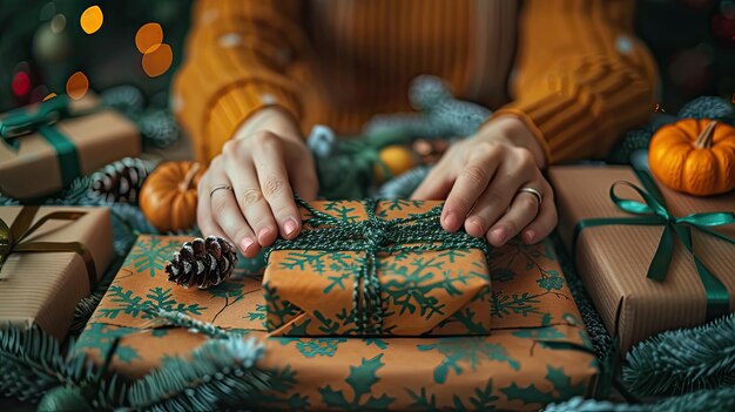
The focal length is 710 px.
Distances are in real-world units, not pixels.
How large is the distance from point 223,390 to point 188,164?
1.16 feet

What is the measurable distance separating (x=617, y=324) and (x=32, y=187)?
2.09 feet

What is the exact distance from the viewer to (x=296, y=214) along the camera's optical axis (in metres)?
0.65

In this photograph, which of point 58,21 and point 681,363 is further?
point 58,21

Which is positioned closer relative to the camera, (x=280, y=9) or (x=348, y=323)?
(x=348, y=323)

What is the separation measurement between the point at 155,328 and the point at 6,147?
37 cm

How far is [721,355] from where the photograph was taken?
583 mm

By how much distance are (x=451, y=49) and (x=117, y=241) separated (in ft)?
2.06

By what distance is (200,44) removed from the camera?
1.07 meters

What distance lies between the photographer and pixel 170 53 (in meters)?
1.29

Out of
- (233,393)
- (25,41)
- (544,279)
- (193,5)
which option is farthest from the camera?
(193,5)

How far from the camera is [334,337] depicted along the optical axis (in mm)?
596

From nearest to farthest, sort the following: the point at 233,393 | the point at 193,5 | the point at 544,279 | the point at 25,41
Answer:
the point at 233,393 < the point at 544,279 < the point at 25,41 < the point at 193,5

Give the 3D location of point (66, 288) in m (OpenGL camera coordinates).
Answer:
(-0.27, -0.07, -0.64)

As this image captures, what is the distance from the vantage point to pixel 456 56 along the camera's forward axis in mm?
1168

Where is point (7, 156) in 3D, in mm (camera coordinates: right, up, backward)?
(-407, 56, -808)

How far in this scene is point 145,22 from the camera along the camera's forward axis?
124cm

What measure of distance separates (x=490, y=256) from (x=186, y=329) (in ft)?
0.96

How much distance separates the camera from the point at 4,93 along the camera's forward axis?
1.02 metres

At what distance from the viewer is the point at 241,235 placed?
0.67 m

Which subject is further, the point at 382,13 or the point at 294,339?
the point at 382,13

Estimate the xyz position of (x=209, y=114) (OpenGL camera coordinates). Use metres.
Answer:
(-0.21, 0.12, -0.95)

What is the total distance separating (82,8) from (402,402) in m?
0.89
